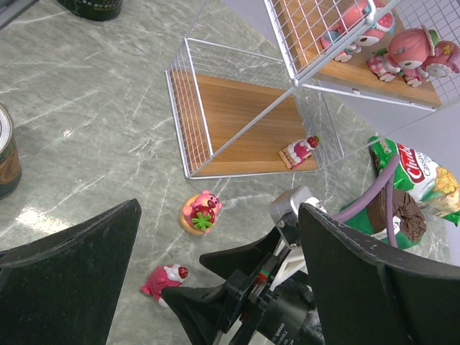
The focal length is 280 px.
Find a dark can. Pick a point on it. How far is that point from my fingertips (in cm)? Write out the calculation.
Where the fingertips would meet: at (217, 207), depth ≈ 14.9 cm
Dark can: at (99, 10), depth ≈ 42.2 cm
Forward = object depth - fingertip depth = 42.2 - 14.9 = 27.3 cm
Right of the fingertips ≈ -19.1 cm
Down from the fingertips ≈ -26.7 cm
Distance = √(forward² + right² + down²) = √(27.3² + (-19.1)² + (-26.7)²) = 42.7 cm
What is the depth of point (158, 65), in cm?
47.7
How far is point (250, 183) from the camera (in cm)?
49.4
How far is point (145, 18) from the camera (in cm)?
49.7
